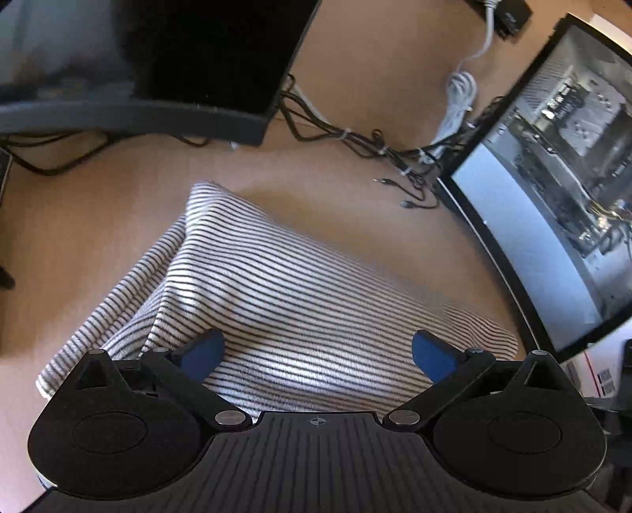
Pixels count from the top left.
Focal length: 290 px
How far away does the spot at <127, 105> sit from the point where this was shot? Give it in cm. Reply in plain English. From the look of it, the spot at <127, 105> is 11.2cm from the camera.
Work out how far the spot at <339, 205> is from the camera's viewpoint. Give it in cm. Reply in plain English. From the lens, the spot at <339, 205> is about 32.1cm away.
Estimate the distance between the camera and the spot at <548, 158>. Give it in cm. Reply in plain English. The spot at <548, 158> appears at a camera distance of 30.5cm.
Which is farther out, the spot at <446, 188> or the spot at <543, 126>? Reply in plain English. Of the two, the spot at <446, 188> and the spot at <543, 126>, the farther is the spot at <446, 188>.
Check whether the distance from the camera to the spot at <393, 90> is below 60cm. Yes.
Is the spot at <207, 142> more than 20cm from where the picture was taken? Yes.
